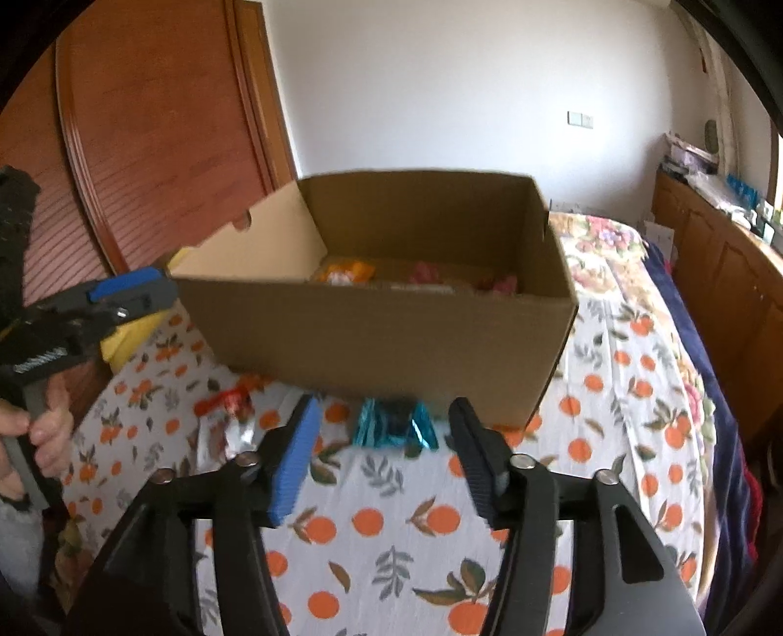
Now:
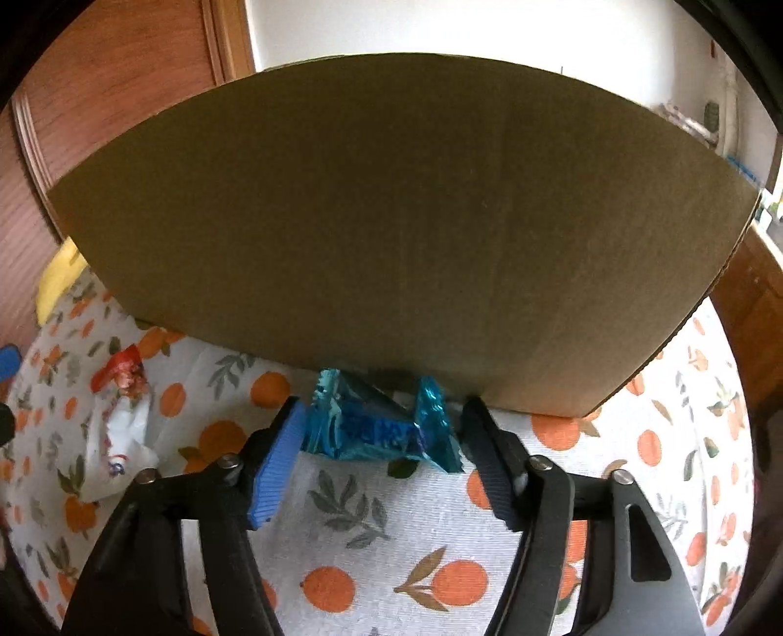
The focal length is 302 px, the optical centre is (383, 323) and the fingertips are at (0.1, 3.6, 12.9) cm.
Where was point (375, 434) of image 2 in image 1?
[397, 430]
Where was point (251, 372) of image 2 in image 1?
[324, 403]
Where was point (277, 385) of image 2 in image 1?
[341, 411]
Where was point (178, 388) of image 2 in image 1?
[274, 413]
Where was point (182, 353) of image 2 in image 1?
[275, 391]
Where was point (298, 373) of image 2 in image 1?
[353, 402]
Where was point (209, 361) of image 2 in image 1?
[294, 396]
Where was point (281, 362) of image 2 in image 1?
[342, 397]
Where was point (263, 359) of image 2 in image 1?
[331, 395]
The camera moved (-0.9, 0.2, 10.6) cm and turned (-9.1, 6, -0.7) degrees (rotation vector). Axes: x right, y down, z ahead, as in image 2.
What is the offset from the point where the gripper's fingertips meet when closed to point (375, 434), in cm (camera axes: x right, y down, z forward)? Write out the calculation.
Match in image 1: (397, 430)
Lens distortion: small
Without the rotation = (397, 430) rotated by (9.1, -6, 0.7) degrees = (364, 378)
Shift in y = 378 − 434 = -56 px
Pixels from centre = 378 − 323 = 55 px
Depth = (focal length × move down − pixels from centre × move ahead) / shift = (302 × 0.2 − 55 × 10.6) / (-56) = (60.4 − 583) / (-56) = -522.6 / (-56) = 9.3 cm
Right of the camera ≈ -0.3 cm
Down from the camera ≈ 3.6 cm
From the fingertips = (right, down, depth) − fingertips = (-0.3, 3.6, 9.3) − (0.1, 3.6, 12.9) = (-0.4, 0.0, -3.6) cm
Between the fingers? maybe
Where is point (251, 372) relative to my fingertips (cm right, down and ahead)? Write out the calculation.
Match in image 1: (324, 403)
Lens distortion: too large to triangulate
Depth by eye ≈ 14.1 cm
Right of the camera ≈ -6.7 cm
Down from the camera ≈ 2.5 cm
From the fingertips = (right, down, depth) − fingertips = (-6.7, 2.5, 14.1) − (0.1, 3.6, 12.9) = (-6.8, -1.1, 1.2) cm
Between the fingers? no
